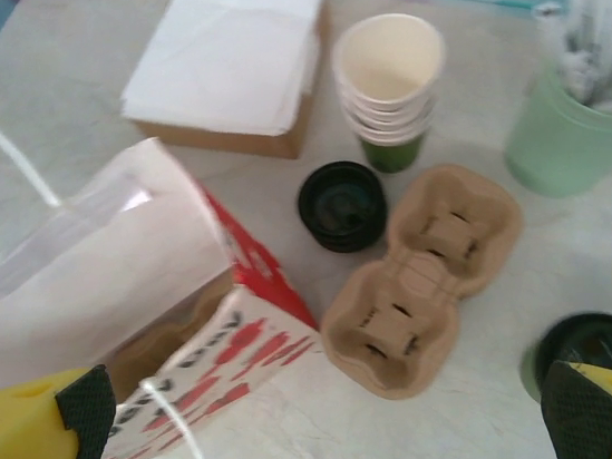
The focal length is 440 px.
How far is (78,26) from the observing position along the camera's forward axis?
0.680 metres

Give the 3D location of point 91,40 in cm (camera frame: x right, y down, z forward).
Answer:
(-32.4, -28.6, 66.5)

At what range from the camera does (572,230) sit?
44.9cm

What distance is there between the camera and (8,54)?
2.261ft

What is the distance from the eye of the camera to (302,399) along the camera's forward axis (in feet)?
1.475

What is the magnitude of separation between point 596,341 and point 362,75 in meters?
0.277

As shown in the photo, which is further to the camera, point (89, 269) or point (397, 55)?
point (397, 55)

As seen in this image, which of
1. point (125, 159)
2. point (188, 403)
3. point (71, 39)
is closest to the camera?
point (125, 159)

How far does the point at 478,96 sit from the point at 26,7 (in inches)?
28.38

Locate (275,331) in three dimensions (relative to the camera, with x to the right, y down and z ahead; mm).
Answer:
(-21, 73, 314)

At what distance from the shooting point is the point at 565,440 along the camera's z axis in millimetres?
84

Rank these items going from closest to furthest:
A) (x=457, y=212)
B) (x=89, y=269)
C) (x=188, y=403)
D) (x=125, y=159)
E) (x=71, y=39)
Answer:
(x=125, y=159), (x=188, y=403), (x=89, y=269), (x=457, y=212), (x=71, y=39)

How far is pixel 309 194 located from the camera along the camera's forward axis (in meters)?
0.460

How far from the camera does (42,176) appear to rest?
0.601 metres

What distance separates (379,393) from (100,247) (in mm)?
244

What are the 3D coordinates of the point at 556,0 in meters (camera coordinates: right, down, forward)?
(0.316, -0.289, 0.532)

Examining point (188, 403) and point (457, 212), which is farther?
point (457, 212)

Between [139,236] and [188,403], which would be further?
[139,236]

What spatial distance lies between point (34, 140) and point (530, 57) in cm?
67.1

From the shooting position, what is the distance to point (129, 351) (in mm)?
458

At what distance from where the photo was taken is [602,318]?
1.030 feet

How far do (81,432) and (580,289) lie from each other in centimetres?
47.1

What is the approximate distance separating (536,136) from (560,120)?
41mm
